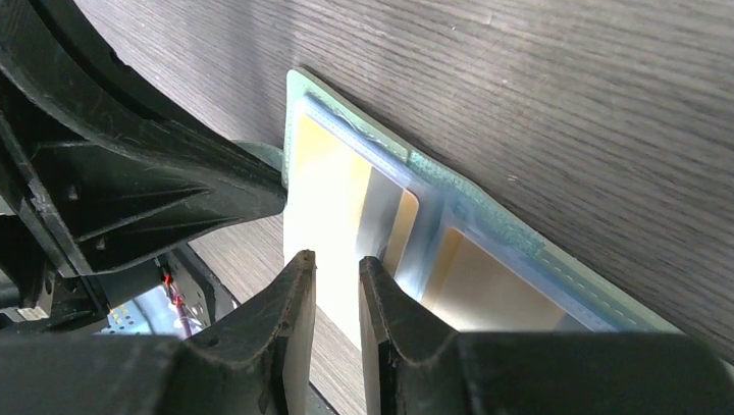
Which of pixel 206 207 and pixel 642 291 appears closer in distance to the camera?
pixel 642 291

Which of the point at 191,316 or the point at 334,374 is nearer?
the point at 334,374

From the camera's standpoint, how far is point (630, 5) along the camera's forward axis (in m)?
0.08

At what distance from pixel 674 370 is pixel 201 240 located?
0.33m

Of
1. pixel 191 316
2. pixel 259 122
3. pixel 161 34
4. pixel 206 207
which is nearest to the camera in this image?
pixel 206 207

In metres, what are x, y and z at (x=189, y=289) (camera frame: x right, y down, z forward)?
(-0.156, 0.071, 0.375)

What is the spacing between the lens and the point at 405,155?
12.9 cm

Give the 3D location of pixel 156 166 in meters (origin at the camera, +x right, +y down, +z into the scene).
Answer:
(-0.066, -0.013, 0.135)

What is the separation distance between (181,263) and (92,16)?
197 millimetres

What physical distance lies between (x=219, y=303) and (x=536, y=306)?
0.974 ft

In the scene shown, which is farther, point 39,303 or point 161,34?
point 161,34

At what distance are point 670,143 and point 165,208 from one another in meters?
0.14

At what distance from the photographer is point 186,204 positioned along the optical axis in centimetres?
16.4

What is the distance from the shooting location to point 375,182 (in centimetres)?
13.8

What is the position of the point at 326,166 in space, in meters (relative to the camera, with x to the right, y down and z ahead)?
(-0.014, -0.014, 0.153)

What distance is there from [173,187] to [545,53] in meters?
0.12

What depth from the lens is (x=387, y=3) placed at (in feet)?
0.39

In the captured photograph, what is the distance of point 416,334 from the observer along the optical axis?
3.11 inches

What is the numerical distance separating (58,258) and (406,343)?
129mm

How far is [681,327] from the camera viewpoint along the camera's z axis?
0.10m

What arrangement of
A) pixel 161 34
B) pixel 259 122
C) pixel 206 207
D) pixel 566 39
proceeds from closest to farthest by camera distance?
1. pixel 566 39
2. pixel 206 207
3. pixel 259 122
4. pixel 161 34

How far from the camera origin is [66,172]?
0.426 feet

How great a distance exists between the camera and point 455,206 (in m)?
0.12
